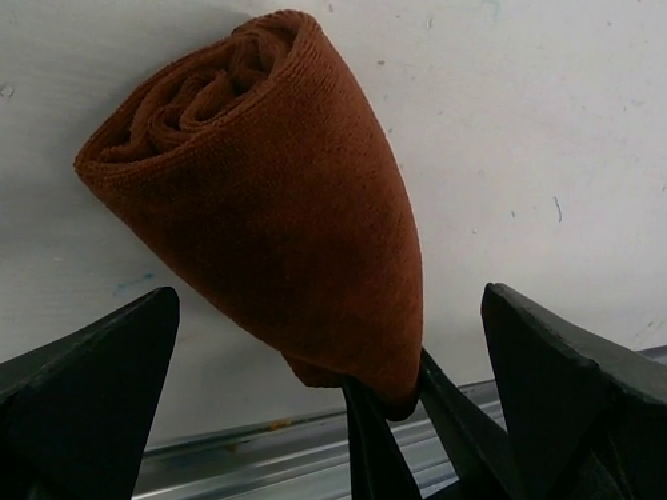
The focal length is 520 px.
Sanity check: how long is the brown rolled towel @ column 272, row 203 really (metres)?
0.128 m

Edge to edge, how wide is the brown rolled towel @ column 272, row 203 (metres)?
0.073 m

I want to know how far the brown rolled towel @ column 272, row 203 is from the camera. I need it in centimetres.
13.8 cm

